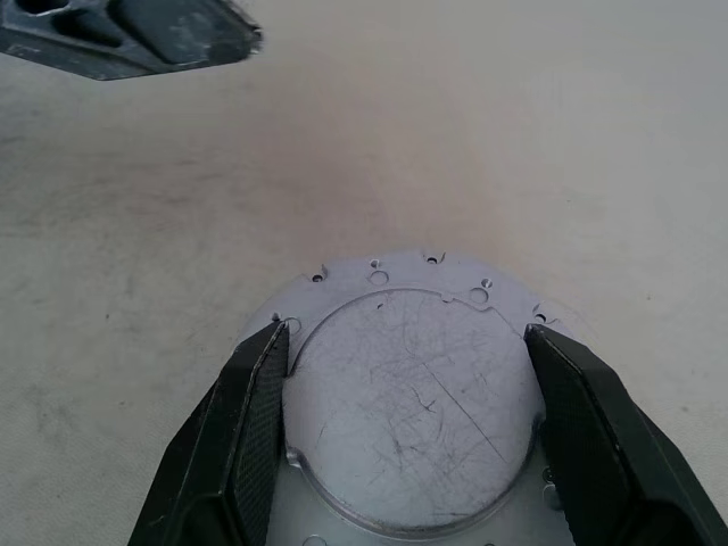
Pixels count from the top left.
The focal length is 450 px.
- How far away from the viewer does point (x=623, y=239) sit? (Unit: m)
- ~0.157 m
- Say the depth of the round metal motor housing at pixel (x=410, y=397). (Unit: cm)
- ~9.3 cm
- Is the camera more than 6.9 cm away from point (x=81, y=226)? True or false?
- True
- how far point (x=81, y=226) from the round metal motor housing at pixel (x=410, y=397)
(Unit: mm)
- ~135 mm
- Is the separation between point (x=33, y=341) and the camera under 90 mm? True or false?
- False
